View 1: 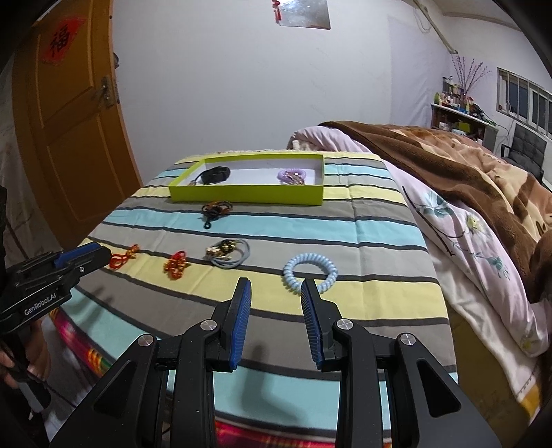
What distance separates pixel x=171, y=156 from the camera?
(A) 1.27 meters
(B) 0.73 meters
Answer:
A
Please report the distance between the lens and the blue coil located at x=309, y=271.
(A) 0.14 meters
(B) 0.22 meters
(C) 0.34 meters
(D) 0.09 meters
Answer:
B
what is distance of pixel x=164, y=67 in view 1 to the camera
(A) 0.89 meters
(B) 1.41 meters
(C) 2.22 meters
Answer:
A
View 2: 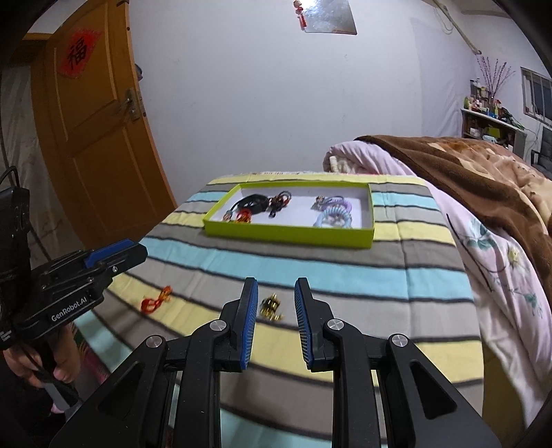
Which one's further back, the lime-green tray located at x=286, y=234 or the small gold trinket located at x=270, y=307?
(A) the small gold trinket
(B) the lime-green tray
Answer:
B
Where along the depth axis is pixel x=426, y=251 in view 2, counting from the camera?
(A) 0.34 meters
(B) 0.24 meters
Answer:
B
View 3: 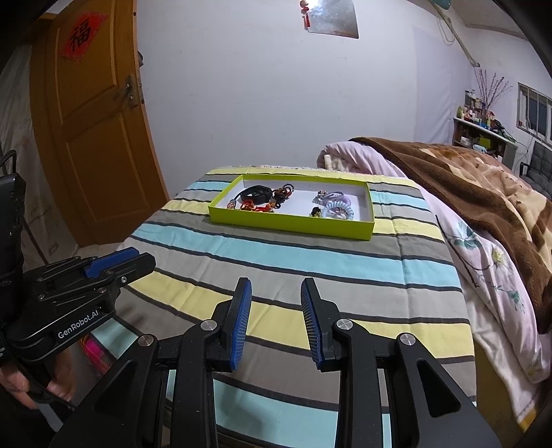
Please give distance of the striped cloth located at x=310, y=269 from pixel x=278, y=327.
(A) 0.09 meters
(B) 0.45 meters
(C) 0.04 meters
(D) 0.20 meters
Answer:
A
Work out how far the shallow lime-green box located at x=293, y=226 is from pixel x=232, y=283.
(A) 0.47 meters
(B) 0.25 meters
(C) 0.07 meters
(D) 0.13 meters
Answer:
D
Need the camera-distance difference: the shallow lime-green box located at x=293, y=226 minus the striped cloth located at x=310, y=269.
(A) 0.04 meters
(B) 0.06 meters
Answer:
B
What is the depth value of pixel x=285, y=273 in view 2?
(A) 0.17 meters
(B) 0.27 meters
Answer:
B
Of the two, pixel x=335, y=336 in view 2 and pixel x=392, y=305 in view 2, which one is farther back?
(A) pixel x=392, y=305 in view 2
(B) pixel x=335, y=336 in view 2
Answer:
A
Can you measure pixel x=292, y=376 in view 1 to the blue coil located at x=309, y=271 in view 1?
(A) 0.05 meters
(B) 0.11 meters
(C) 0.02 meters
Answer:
B
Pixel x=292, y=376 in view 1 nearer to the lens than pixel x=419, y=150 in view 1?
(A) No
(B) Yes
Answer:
B
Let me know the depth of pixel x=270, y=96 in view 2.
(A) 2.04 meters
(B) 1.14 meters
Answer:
B
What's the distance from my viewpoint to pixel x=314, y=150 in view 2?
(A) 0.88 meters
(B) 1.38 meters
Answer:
B
